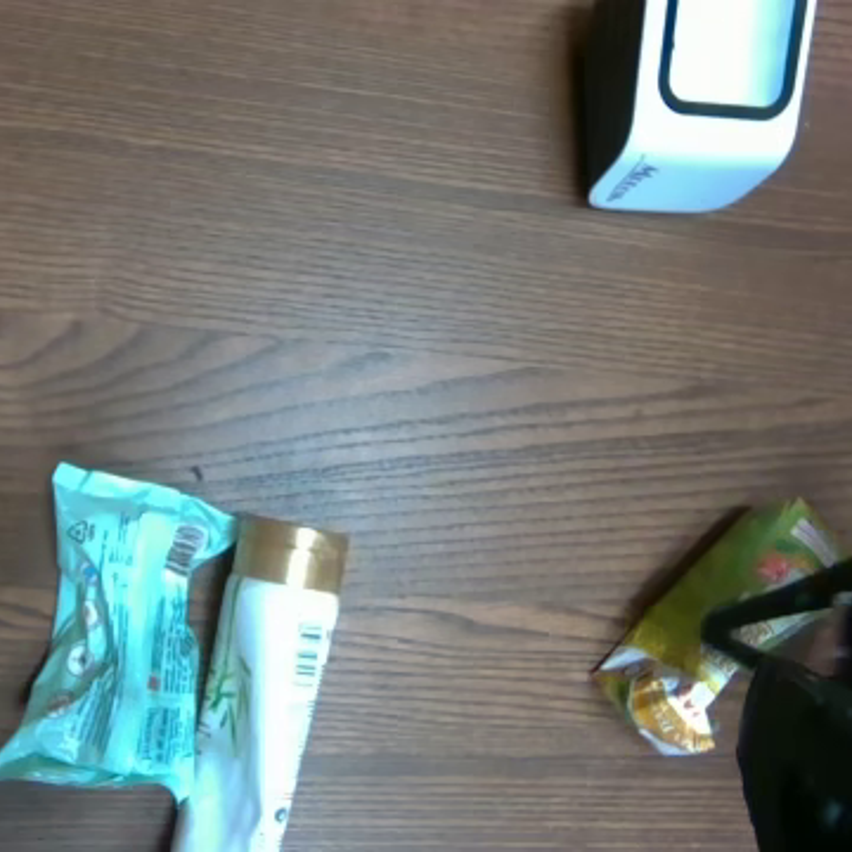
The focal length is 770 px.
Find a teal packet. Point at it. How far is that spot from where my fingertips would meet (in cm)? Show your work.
Where the fingertips would meet: at (318, 700), depth: about 9.5 cm
Teal packet: at (102, 734), depth: about 30.4 cm
Forward = object depth - fingertip depth = 30.4 - 9.5 = 20.9 cm
Right of the fingertips: about -8.8 cm
Down from the fingertips: about 8.8 cm
Straight-line distance = sqrt(forward^2 + right^2 + down^2) = sqrt(20.9^2 + (-8.8)^2 + 8.8^2) = 24.3 cm
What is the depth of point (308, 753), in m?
0.351
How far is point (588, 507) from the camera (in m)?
0.391
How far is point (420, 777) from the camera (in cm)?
36.0
